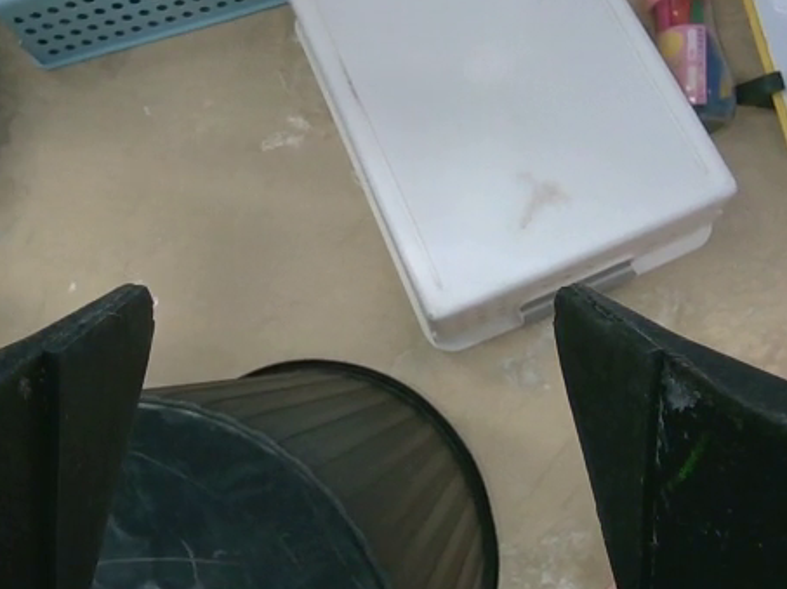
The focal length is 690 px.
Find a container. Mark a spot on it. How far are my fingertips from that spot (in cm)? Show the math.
Where the fingertips would meet: at (352, 299), depth ≈ 15.0 cm
Container: at (529, 148), depth ≈ 40.4 cm
Forward = object depth - fingertip depth = 40.4 - 15.0 = 25.4 cm
Right of the fingertips ≈ 10.3 cm
Down from the fingertips ≈ -6.2 cm
Straight-line distance = sqrt(forward^2 + right^2 + down^2) = sqrt(25.4^2 + 10.3^2 + (-6.2)^2) = 28.1 cm
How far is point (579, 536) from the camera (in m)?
0.43
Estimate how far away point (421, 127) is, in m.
0.42
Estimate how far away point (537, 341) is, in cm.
46.0
